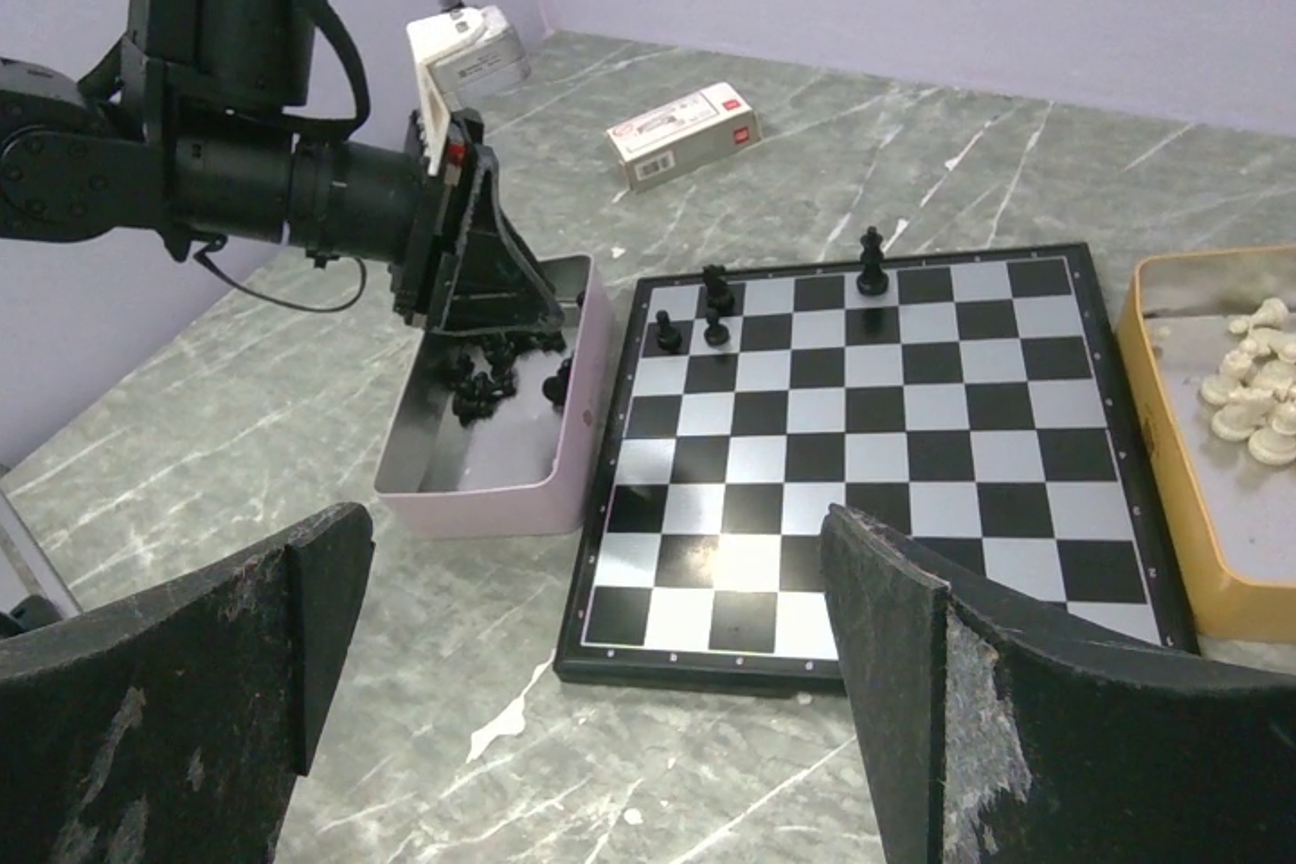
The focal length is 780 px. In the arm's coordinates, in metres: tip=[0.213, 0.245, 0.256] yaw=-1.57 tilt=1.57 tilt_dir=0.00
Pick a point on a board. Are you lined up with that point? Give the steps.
Board: at (924, 405)
Going straight down, the gripper lands at: (755, 834)
Error right in the image ~ 0.116 m
Error up in the image ~ 0.202 m
Image right, in the arm's axes = (cos(yaw), sin(yaw)) = (cos(-1.57), sin(-1.57)) = (0.001, -1.000)
Image up, in the arm's axes = (-sin(yaw), cos(yaw)) = (1.000, 0.001)
Move = error right * image right + error up * image up = 0.116 * (0.001, -1.000) + 0.202 * (1.000, 0.001) = (0.202, -0.116) m
New position = tip + move = (0.213, 0.245) + (0.202, -0.116) = (0.415, 0.129) m
Distance to move = sqrt(0.202**2 + (-0.116)**2) = 0.233 m
Lined up (within 0.02 m)? 0.233 >= 0.02, so no
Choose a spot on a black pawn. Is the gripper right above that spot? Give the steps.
Black pawn: at (668, 337)
Going straight down, the gripper lands at: (755, 834)
Error right in the image ~ -0.023 m
Error up in the image ~ 0.285 m
Image right, in the arm's axes = (cos(yaw), sin(yaw)) = (cos(-1.57), sin(-1.57)) = (0.001, -1.000)
Image up, in the arm's axes = (-sin(yaw), cos(yaw)) = (1.000, 0.001)
Move = error right * image right + error up * image up = -0.023 * (0.001, -1.000) + 0.285 * (1.000, 0.001) = (0.285, 0.023) m
New position = tip + move = (0.213, 0.245) + (0.285, 0.023) = (0.498, 0.268) m
Distance to move = sqrt(0.285**2 + 0.023**2) = 0.286 m
Lined up (within 0.02 m)? 0.286 >= 0.02, so no
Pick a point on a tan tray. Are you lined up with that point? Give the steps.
Tan tray: at (1268, 522)
Going straight down, the gripper lands at: (755, 834)
Error right in the image ~ 0.249 m
Error up in the image ~ 0.115 m
Image right, in the arm's axes = (cos(yaw), sin(yaw)) = (cos(-1.57), sin(-1.57)) = (0.001, -1.000)
Image up, in the arm's axes = (-sin(yaw), cos(yaw)) = (1.000, 0.001)
Move = error right * image right + error up * image up = 0.249 * (0.001, -1.000) + 0.115 * (1.000, 0.001) = (0.115, -0.249) m
New position = tip + move = (0.213, 0.245) + (0.115, -0.249) = (0.328, -0.004) m
Distance to move = sqrt(0.115**2 + (-0.249)**2) = 0.274 m
Lined up (within 0.02 m)? 0.274 >= 0.02, so no
